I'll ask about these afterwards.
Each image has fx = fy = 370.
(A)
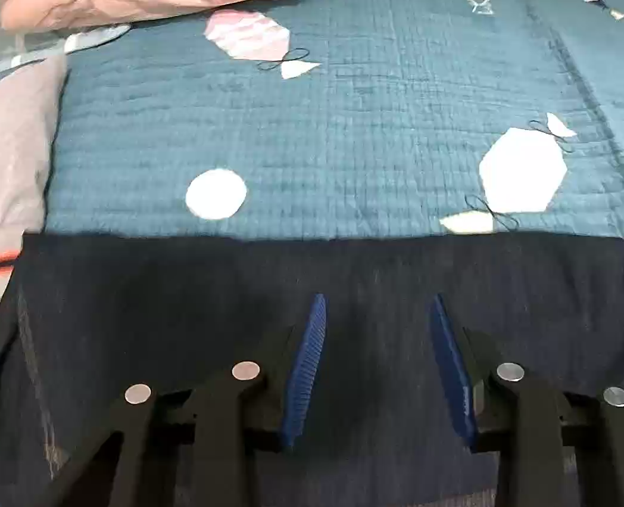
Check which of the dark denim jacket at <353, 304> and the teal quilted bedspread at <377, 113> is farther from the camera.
The teal quilted bedspread
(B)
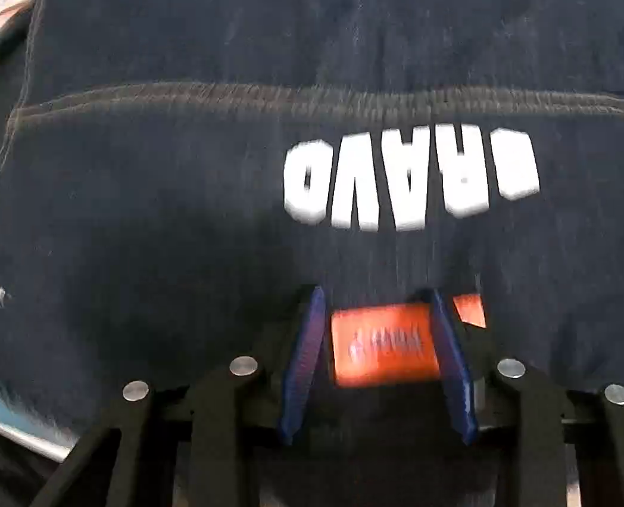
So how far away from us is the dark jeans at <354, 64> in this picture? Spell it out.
Thirteen centimetres
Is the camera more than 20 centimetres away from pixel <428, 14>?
No
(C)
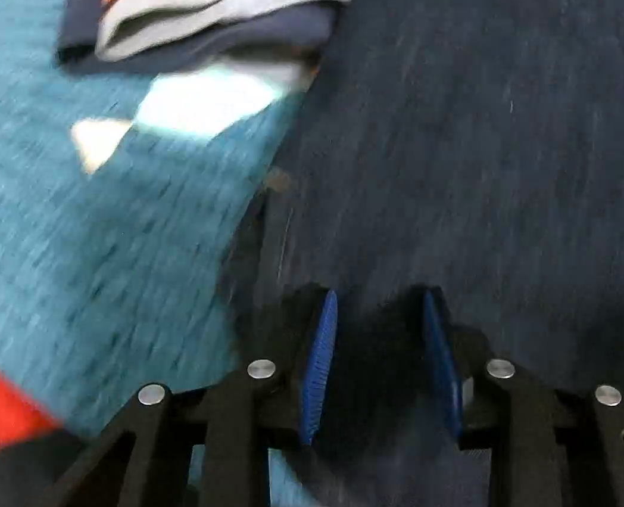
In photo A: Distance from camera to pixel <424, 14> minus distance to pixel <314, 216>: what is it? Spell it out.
Seven centimetres
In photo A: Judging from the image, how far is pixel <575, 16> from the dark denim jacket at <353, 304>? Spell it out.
Forty-six centimetres
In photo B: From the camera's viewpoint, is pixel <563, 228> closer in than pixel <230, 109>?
Yes
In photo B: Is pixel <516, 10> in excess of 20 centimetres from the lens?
No
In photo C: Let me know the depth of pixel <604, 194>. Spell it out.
Twelve centimetres
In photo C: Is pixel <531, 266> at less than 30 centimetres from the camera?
Yes
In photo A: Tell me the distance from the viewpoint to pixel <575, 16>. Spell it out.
Thirty-one centimetres
